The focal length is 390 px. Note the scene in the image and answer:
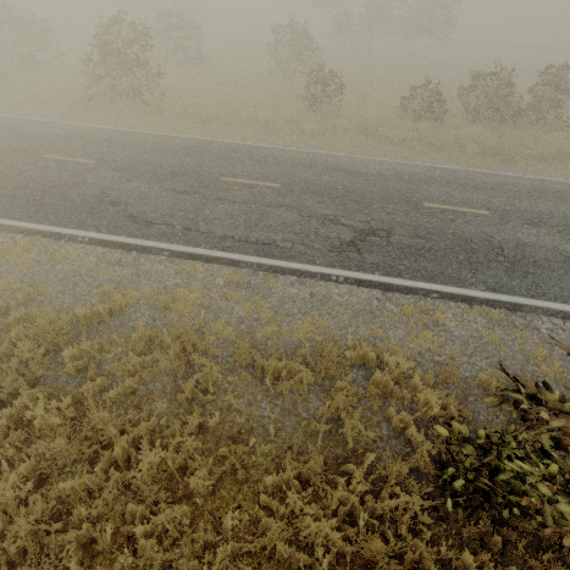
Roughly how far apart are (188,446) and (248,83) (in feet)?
72.5

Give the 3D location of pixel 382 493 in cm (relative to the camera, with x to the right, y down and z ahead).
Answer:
(120, 256, 500)

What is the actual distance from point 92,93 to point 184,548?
69.6 feet

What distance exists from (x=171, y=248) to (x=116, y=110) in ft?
40.0

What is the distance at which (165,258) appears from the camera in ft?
28.1

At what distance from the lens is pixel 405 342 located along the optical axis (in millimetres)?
7129

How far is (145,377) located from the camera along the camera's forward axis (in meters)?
6.10

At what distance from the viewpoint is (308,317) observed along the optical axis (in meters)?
7.45

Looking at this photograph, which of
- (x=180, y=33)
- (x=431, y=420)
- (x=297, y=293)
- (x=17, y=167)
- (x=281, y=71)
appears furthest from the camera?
(x=281, y=71)

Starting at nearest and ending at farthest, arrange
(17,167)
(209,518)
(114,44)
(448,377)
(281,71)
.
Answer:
(209,518) → (448,377) → (17,167) → (114,44) → (281,71)

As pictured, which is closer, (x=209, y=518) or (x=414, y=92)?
(x=209, y=518)

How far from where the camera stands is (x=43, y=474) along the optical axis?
514 cm

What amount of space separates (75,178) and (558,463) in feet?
39.5

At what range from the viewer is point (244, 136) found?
15167 mm

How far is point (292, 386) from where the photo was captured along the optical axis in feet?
20.5

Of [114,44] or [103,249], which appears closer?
[103,249]

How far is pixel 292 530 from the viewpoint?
458 cm

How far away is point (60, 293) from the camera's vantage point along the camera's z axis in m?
7.53

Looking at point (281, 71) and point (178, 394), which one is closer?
point (178, 394)

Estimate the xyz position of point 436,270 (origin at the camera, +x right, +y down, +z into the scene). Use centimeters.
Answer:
(330, -34, 859)

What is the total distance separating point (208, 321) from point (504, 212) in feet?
28.5

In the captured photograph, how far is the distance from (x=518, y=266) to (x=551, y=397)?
5585 millimetres
